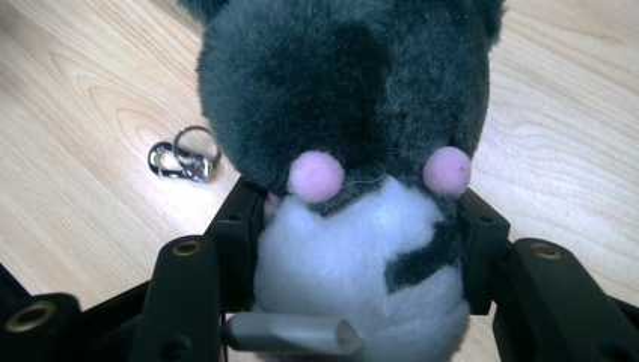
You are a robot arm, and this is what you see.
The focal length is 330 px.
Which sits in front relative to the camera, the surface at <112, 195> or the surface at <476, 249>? The surface at <476, 249>
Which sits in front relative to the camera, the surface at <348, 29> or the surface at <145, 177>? The surface at <348, 29>
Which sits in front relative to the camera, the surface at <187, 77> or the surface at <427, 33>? The surface at <427, 33>
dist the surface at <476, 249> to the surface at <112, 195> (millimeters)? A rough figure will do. 236 millimeters
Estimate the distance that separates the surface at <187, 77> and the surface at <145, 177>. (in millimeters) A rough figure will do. 75 millimeters
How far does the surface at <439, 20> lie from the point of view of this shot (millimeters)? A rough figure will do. 67 millimeters
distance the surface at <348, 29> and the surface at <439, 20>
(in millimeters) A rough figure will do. 19 millimeters
